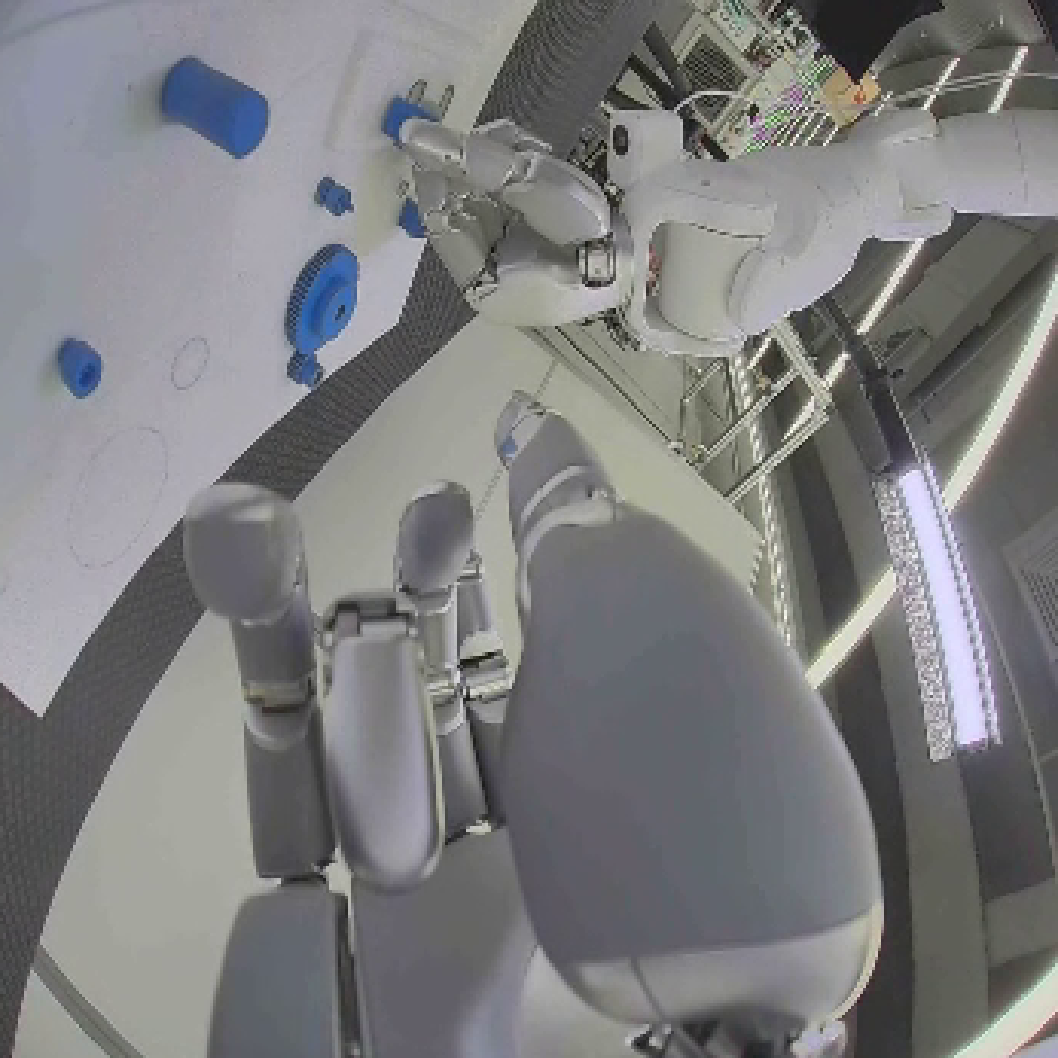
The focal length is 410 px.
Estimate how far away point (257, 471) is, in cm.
28.6
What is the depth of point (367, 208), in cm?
21.6
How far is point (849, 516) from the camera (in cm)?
230.6
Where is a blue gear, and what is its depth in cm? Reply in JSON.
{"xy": [324, 297], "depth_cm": 21.4}
